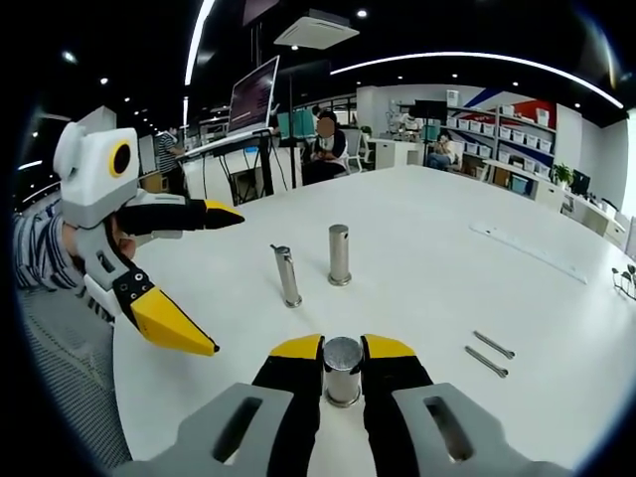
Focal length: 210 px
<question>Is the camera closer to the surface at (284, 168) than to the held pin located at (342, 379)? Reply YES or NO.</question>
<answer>NO.</answer>
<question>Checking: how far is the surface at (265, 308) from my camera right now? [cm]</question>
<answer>Approximately 19.7 cm.</answer>
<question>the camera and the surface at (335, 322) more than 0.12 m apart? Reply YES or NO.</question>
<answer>YES.</answer>
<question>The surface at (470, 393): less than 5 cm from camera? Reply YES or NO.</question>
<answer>NO.</answer>
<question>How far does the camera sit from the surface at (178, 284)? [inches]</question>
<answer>About 8.8 in.</answer>
